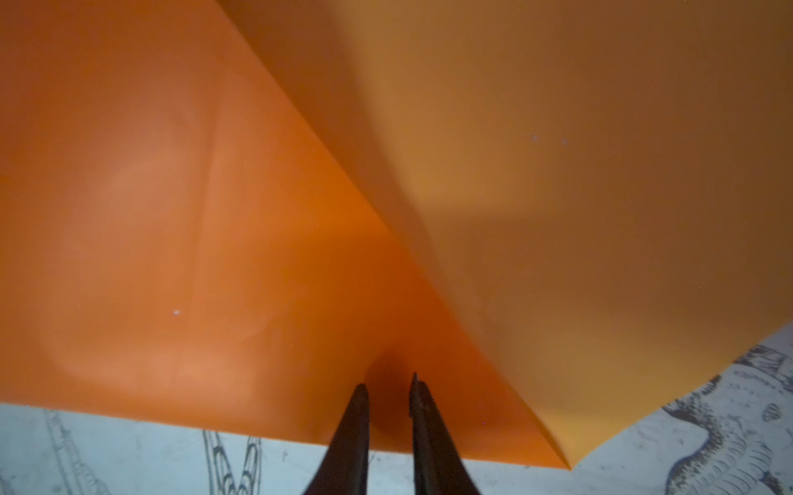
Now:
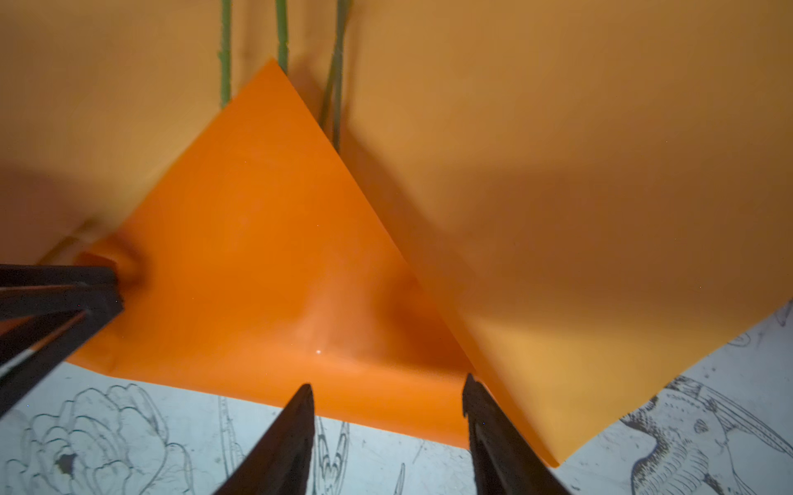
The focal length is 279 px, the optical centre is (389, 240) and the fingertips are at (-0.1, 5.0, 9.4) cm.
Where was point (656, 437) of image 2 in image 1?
[710, 429]
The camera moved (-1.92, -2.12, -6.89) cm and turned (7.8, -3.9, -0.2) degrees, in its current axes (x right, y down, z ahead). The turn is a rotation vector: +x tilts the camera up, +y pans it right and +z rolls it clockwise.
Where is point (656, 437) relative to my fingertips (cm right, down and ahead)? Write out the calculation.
Match in image 1: (710, 429)
Lens distortion: small
Corrected for the turn = (710, 429) rotated by (-7.8, 3.9, 0.2) degrees = (801, 515)
Parallax in x = 801 - 656 = 145 px
Pixels from centre = 801 - 389 = 412 px
Depth = (focal length · move right - pixels from centre · move ahead) / parallax = (279 · (-1.92) - 412 · (-6.89)) / 145 = (-535.68 - (-2838.68)) / 145 = 2303 / 145 = 15.9 cm
Right of the camera ≈ 15.3 cm
Down from the camera ≈ 10.5 cm
From the fingertips = (right, down, depth) - fingertips = (15.3, 10.5, 15.9) - (-0.1, 5.0, 9.4) = (15.4, 5.5, 6.5) cm
Is that point where the fingertips would close? no
